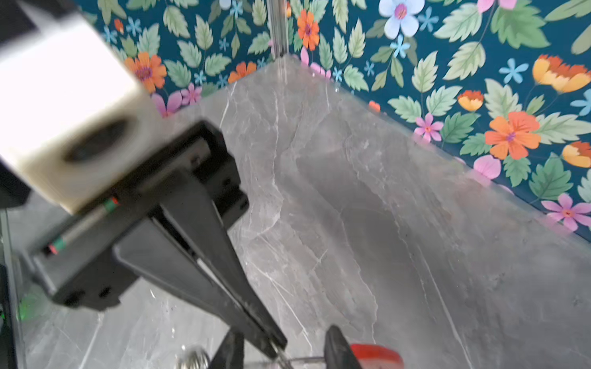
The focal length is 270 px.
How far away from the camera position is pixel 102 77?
2.34 inches

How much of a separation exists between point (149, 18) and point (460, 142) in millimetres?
676

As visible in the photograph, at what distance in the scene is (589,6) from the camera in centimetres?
32.4

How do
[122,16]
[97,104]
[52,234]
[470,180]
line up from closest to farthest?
[97,104] → [52,234] → [470,180] → [122,16]

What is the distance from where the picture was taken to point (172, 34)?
608 mm

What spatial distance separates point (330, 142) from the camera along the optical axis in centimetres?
55.8

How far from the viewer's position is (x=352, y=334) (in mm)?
356

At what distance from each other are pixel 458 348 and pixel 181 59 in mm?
750

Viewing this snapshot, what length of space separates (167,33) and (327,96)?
392mm

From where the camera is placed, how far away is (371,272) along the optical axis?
40.1 cm

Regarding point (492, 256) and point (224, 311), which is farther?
point (492, 256)

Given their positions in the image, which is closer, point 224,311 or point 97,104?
point 97,104

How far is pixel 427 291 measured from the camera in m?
0.38

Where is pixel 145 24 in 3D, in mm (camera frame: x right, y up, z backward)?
(-324, 323, -563)

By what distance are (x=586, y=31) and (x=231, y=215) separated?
458mm

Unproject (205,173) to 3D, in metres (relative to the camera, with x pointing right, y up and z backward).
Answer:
(-0.052, 0.006, -0.154)

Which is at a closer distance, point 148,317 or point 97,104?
point 97,104

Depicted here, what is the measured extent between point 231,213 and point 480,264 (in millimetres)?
395

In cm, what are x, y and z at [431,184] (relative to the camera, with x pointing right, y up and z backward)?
(24.0, 0.0, -48.8)

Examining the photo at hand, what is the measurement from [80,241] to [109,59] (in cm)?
8.3

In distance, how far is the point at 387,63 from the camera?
1.842 ft

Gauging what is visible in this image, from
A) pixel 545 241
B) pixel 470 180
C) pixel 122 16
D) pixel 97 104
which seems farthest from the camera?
pixel 122 16

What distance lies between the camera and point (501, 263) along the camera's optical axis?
0.40m
